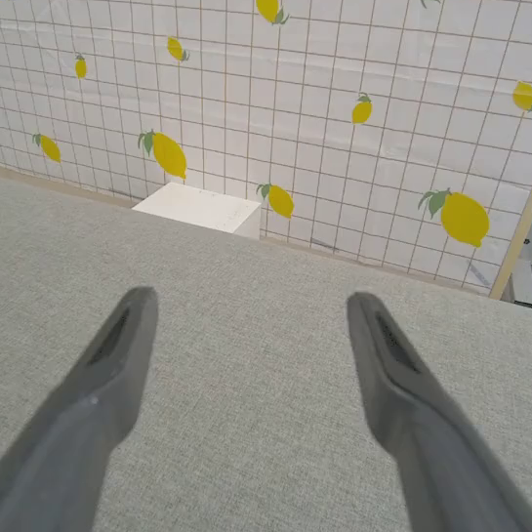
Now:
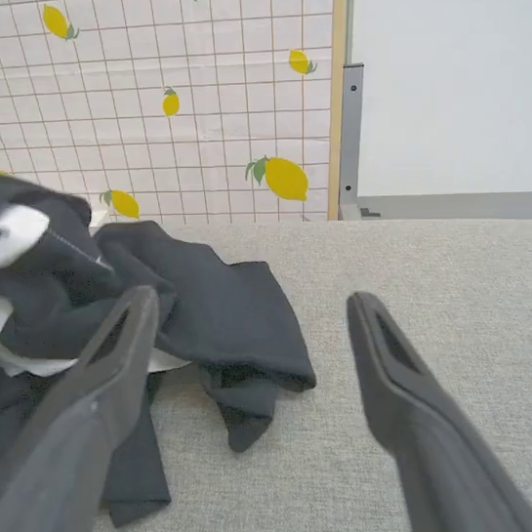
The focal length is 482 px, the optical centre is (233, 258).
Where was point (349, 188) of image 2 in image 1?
[528, 242]
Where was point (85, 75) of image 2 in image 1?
[281, 64]
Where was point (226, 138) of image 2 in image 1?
[411, 160]
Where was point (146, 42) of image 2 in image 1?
[356, 42]
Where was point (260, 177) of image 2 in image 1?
[435, 209]
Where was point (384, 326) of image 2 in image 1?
on the gripper
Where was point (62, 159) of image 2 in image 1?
[232, 142]
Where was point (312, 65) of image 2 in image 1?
out of view
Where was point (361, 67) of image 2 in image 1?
out of view
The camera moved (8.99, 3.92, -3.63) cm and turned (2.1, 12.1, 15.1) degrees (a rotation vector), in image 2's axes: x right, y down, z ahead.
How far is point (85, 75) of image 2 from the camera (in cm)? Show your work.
Same point in image 1: (281, 64)
Lens distortion: small
With the camera's turn undone = (281, 64) rotated by (-2.1, -12.1, -15.1) degrees = (130, 89)
Parallax in x = 130 - 85 = 45 px
Pixels from centre = 130 - 233 = -103 px
Depth = (focal length · move right - pixels from centre · move ahead) / parallax = (482 · 8.99 - (-103) · (-3.63)) / 45 = (4333.18 - 373.89) / 45 = 3959.29 / 45 = 88.0 cm
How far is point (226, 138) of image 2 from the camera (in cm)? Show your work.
Same point in image 1: (411, 160)
Lens distortion: small
With the camera's turn undone = (411, 160) rotated by (-2.1, -12.1, -15.1) degrees = (275, 155)
Parallax in x = 275 - 226 = 49 px
Pixels from centre = 275 - 233 = 42 px
Depth = (focal length · move right - pixels from centre · move ahead) / parallax = (482 · 8.99 - 42 · (-3.63)) / 49 = (4333.18 - (-152.46)) / 49 = 4485.64 / 49 = 91.5 cm
